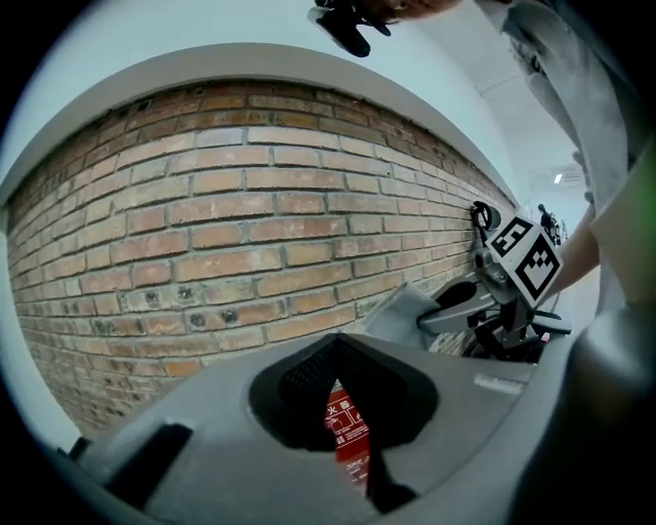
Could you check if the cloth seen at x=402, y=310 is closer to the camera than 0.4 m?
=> Yes.
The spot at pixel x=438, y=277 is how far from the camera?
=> Roughly 0.569 m.
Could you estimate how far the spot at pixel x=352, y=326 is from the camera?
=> 0.415 m.
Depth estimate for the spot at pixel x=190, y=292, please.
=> Somewhere near 0.258 m.
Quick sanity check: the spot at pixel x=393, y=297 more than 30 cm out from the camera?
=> No.
